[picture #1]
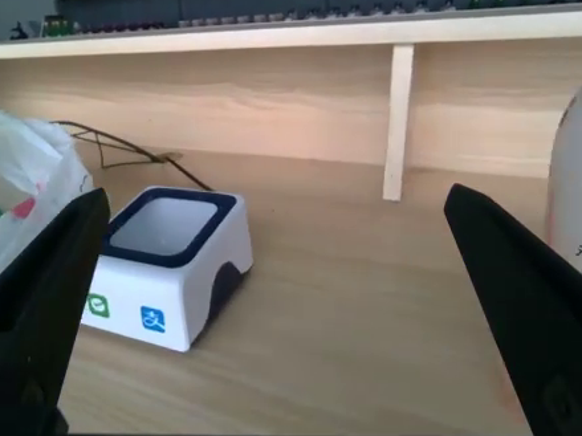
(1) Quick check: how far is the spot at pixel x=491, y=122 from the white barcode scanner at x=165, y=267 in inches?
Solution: 16 inches.
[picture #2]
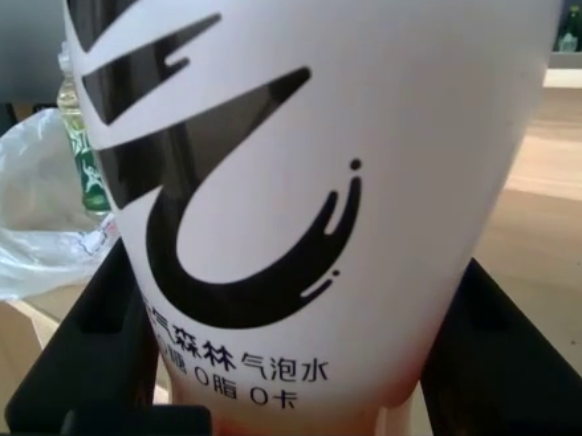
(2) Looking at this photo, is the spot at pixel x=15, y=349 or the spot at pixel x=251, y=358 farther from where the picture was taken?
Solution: The spot at pixel x=15, y=349.
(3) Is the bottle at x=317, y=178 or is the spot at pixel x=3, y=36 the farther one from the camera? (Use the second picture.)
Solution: The spot at pixel x=3, y=36.
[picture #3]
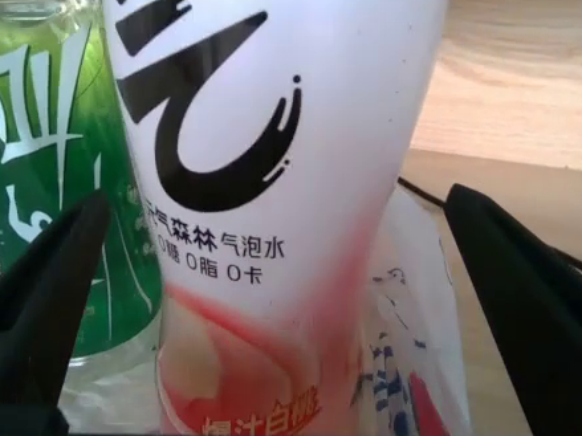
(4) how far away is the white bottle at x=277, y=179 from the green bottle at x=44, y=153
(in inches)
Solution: 4 inches.
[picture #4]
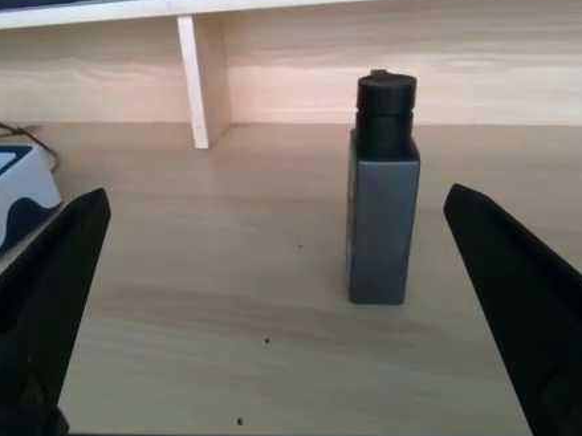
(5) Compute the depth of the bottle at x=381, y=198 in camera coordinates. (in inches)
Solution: 10 inches.
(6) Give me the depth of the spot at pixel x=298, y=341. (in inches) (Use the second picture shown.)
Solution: 3 inches.
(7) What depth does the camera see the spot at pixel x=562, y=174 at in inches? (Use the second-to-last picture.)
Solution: 16 inches.
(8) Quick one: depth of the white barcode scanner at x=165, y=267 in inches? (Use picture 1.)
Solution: 11 inches.
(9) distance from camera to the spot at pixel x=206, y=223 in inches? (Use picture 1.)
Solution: 12 inches.
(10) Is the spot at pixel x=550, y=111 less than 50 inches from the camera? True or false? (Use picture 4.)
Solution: True.
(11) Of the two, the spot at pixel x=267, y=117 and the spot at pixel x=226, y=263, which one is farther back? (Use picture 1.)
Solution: The spot at pixel x=267, y=117.
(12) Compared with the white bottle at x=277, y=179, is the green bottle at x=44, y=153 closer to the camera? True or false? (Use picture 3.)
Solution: False.
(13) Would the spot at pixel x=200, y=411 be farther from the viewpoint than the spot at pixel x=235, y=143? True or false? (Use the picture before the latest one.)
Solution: True.
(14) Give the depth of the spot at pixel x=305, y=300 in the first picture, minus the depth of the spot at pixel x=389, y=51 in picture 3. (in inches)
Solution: 10 inches.
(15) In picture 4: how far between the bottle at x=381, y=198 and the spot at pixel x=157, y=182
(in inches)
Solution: 12 inches.
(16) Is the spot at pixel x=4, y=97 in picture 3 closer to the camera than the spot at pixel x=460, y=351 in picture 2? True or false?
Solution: False.
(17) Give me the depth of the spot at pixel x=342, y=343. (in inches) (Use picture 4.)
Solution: 10 inches.
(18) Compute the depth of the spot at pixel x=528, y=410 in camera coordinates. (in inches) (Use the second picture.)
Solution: 3 inches.
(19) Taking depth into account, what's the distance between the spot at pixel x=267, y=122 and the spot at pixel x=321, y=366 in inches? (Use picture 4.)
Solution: 17 inches.
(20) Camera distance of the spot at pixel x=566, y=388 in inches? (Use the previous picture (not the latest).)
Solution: 3 inches.
